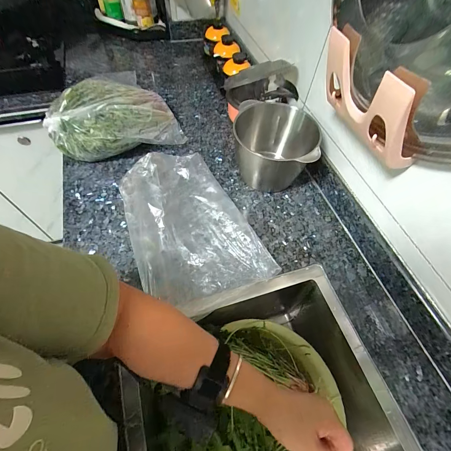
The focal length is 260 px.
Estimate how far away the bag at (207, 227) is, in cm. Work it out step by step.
Edge pixels: (136, 161), (231, 294)
True size ≈ 33.8 cm
Size in the image = sqrt((231 - 136)^2 + (294 - 161)^2) = 163 px
Depth = focal length * true size / size in the image = 260 * 33.8 / 163 = 53.9 cm
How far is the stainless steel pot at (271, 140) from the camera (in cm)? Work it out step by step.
Edge pixels: (276, 102), (276, 192)
True size ≈ 21.1 cm
Size in the image = 192 - 102 = 90 px
Depth = focal length * true size / size in the image = 260 * 21.1 / 90 = 61.0 cm
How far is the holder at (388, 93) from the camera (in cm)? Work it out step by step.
Edge pixels: (332, 26), (410, 166)
True size ≈ 23.9 cm
Size in the image = sqrt((410 - 332)^2 + (166 - 26)^2) = 160 px
Depth = focal length * true size / size in the image = 260 * 23.9 / 160 = 38.8 cm
